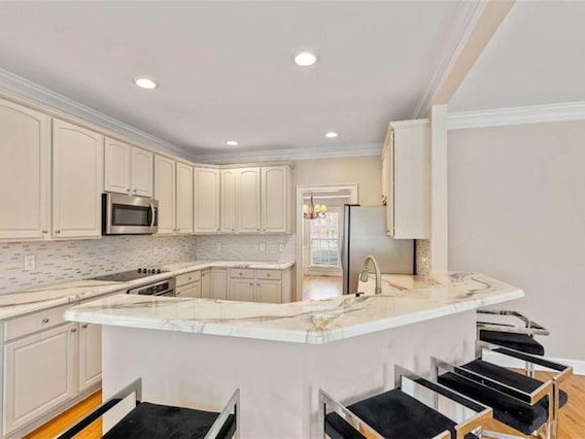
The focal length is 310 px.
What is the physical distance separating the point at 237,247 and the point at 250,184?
105 centimetres

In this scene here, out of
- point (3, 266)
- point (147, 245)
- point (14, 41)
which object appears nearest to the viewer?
point (14, 41)

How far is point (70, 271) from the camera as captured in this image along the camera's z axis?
9.22 feet

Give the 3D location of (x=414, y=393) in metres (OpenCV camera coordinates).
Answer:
(0.60, 0.86, 1.57)

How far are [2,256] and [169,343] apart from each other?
1.89 m

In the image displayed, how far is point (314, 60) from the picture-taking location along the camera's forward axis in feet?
6.99

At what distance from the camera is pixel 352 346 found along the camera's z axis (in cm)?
138

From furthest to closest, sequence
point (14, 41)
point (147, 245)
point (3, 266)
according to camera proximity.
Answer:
1. point (147, 245)
2. point (3, 266)
3. point (14, 41)

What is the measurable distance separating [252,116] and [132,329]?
2.44m

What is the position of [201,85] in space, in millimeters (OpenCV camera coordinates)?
(-737, -1083, 2486)

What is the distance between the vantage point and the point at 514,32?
74.5 inches

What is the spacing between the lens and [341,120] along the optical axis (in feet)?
11.1

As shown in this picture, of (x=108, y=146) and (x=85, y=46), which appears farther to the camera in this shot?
(x=108, y=146)

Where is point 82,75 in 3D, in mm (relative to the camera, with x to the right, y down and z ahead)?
(-1589, -1088, 2295)

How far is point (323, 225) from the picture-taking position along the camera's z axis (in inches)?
391

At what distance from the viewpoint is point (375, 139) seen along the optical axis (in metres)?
4.16

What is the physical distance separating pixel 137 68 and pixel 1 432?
252 cm

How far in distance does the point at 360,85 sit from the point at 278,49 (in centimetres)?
83

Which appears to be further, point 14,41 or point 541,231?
point 541,231

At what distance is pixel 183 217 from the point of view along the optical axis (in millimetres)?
4185

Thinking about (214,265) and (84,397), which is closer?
(84,397)

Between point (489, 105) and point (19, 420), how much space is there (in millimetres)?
4432

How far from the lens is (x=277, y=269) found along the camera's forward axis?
4249 mm
